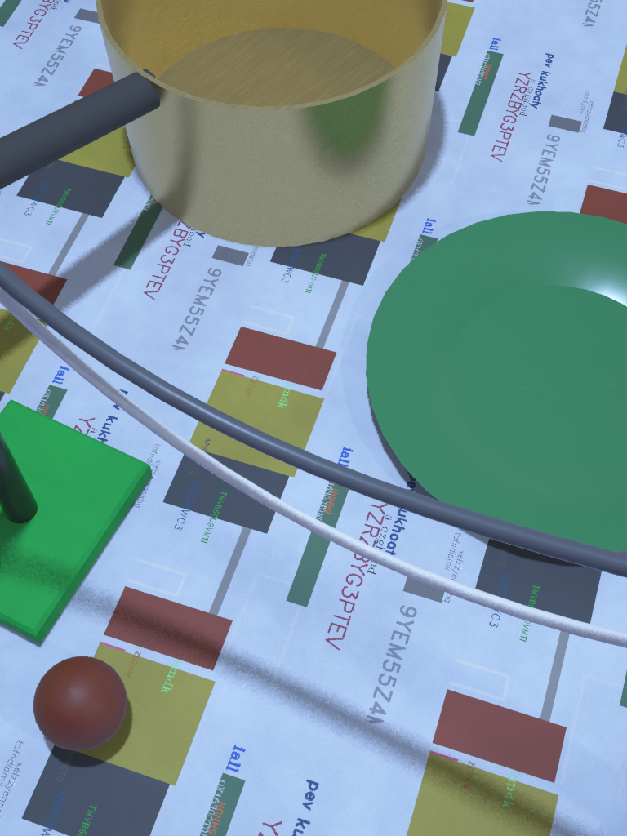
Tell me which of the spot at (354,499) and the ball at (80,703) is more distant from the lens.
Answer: the spot at (354,499)
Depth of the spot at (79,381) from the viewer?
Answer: 63.4 cm
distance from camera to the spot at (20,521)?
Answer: 57.1 cm
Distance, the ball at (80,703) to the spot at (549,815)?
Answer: 22.0 cm
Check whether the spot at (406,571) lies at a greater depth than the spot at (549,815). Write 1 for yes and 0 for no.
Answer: 0
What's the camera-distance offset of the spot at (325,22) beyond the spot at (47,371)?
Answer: 12.7 cm
